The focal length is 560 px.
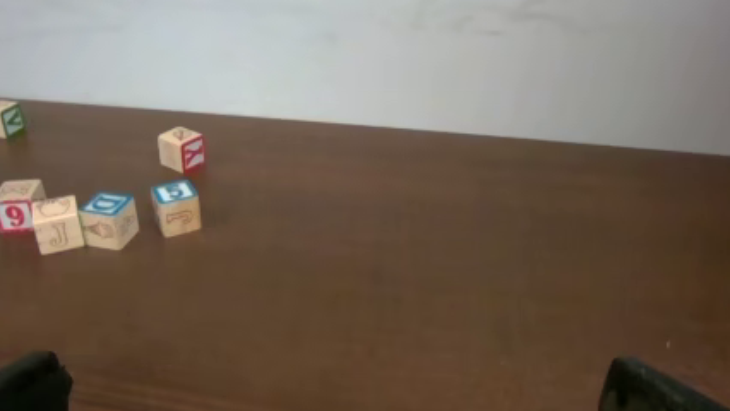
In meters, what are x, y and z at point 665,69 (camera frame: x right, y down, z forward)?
(0.302, -0.138, 0.570)

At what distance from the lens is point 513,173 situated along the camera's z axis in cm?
55.3

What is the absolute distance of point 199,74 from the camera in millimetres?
615

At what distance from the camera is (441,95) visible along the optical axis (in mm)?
605

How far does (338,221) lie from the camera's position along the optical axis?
0.46 meters

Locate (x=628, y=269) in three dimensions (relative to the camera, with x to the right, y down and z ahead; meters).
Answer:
(0.195, 0.047, 0.428)

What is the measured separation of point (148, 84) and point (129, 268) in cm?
31.4

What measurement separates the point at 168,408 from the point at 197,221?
17.2cm

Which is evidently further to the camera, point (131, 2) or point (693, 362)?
point (131, 2)

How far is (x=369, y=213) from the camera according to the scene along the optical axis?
47.4cm

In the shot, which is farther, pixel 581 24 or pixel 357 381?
pixel 581 24

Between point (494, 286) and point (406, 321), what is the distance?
7.6 cm

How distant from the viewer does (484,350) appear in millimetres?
347

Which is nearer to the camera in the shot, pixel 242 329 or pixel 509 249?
pixel 242 329

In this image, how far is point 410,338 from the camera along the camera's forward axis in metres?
0.35

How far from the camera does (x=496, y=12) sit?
21.80 inches

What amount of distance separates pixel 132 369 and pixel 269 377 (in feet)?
0.26

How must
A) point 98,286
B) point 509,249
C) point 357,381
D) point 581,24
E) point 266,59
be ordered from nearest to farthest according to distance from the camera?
point 357,381 → point 98,286 → point 509,249 → point 581,24 → point 266,59

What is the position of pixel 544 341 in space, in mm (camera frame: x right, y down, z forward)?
(111, 84, 357)

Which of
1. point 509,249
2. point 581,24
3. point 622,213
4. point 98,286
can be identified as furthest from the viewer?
point 581,24

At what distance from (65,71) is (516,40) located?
1.676 feet

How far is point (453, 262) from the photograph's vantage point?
0.42 meters

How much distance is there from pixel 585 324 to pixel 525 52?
0.31 metres
